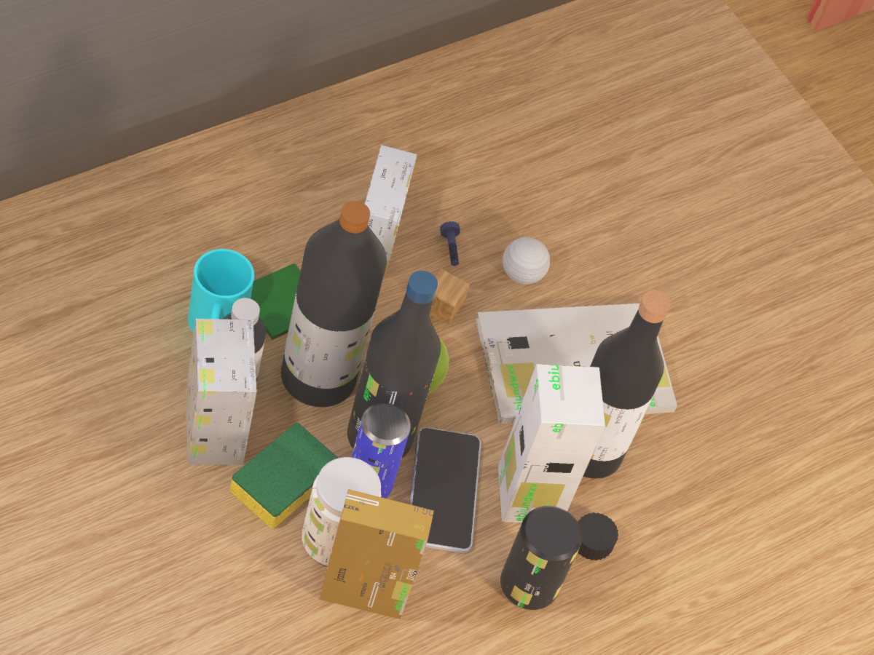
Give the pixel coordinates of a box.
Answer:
[389, 193]

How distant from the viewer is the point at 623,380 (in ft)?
7.563

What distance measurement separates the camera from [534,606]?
7.691ft

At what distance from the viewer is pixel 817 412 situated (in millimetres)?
2568

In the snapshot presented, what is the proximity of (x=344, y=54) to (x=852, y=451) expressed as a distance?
824 millimetres

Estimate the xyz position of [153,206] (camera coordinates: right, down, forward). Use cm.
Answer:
(-33.8, -14.4, 257.4)

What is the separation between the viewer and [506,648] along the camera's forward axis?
2.324 m

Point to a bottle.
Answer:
(333, 308)

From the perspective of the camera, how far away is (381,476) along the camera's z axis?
7.688ft

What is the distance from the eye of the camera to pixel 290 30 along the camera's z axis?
268.4cm

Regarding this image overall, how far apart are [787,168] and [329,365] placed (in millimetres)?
733

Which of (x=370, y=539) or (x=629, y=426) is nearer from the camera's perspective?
(x=370, y=539)

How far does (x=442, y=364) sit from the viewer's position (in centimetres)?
244.4

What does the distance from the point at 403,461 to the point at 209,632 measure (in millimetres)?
308

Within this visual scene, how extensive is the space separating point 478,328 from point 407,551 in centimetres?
42.5

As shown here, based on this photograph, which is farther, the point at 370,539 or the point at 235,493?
the point at 235,493

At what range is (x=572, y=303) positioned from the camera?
102.25 inches

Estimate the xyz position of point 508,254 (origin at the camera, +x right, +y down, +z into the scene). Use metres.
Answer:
(0.085, -0.087, 2.569)

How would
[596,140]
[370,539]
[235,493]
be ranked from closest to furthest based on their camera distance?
[370,539]
[235,493]
[596,140]
